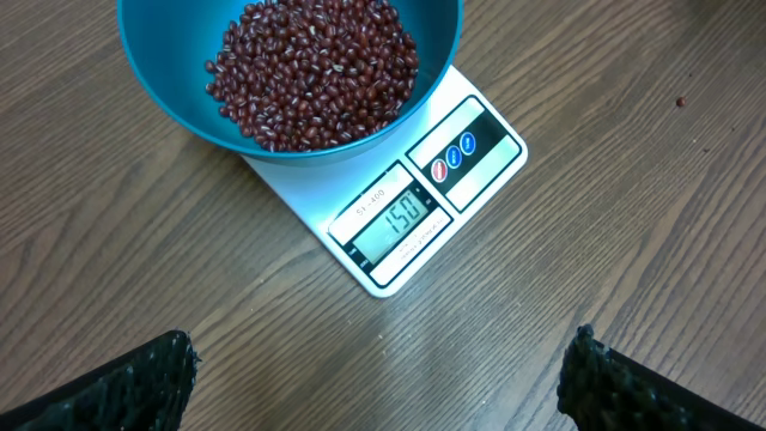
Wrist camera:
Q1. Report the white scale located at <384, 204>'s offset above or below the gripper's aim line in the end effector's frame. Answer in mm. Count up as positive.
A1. -34

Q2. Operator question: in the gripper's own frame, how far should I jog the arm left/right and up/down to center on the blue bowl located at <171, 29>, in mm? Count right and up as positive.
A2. [-118, 72]

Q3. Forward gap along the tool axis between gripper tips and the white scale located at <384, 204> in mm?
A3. 166

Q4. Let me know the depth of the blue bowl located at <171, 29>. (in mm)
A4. 214

